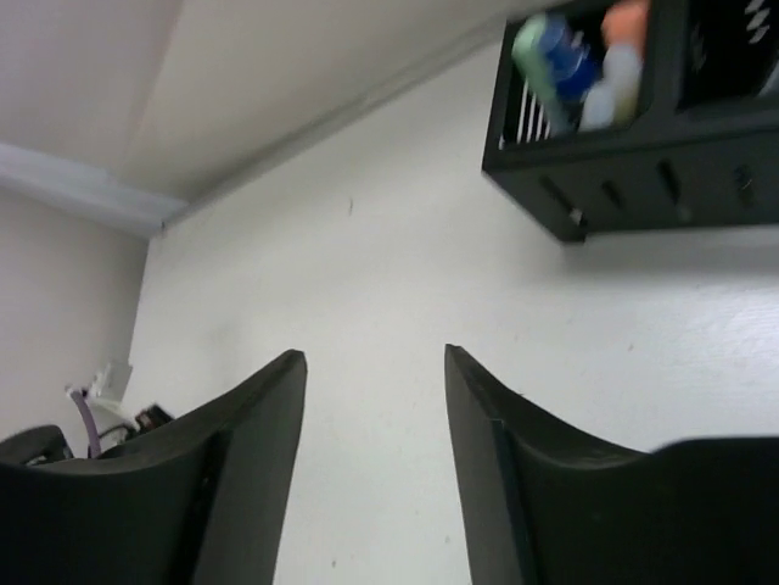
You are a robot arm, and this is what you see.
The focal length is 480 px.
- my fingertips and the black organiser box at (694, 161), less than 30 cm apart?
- yes
